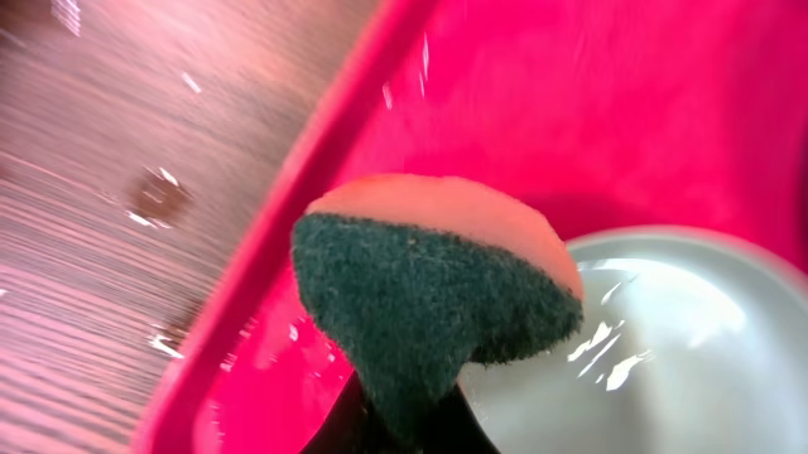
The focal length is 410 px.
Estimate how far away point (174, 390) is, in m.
0.144
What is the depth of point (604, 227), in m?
0.153
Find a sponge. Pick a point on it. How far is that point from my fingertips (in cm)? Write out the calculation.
Where the fingertips would meet: pixel (401, 373), depth ≈ 9.5 cm
Sponge: pixel (429, 290), depth ≈ 7.0 cm
Forward = object depth - fingertip depth = 7.0 - 9.5 = -2.5 cm
Right of the fingertips ≈ 0.5 cm
Down from the fingertips ≈ -2.3 cm
Distance = √(forward² + right² + down²) = √((-2.5)² + 0.5² + (-2.3)²) = 3.4 cm
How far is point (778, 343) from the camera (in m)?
0.164
